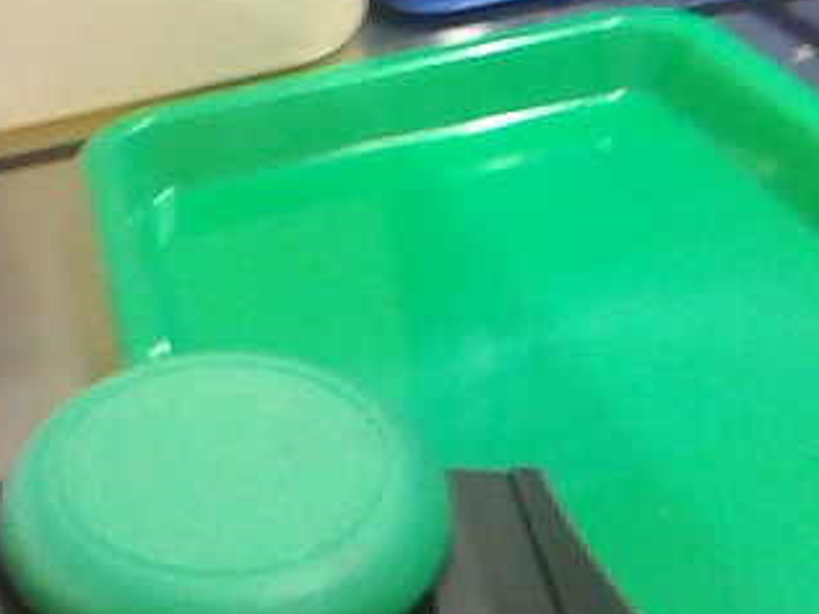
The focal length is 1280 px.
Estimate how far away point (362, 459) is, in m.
0.112
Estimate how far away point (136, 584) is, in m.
0.099
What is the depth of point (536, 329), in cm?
41.6
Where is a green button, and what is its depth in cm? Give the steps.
Location: (219, 513)
Edges: (3, 515), (448, 515)
Apparent size = 448 - 3 = 445 px
True size ≈ 3.7 cm
Depth = focal length * true size / apparent size = 1280 * 3.7 / 445 = 10.6 cm
